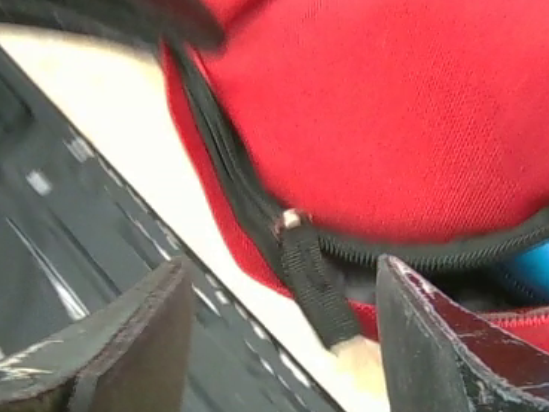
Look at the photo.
The camera sees pixel (514, 122) at a depth of 15 cm.
Pixel (387, 130) has a depth from the camera of 17 cm.
Between pixel (493, 26) and pixel (206, 380), the one more in the foreground is pixel (493, 26).
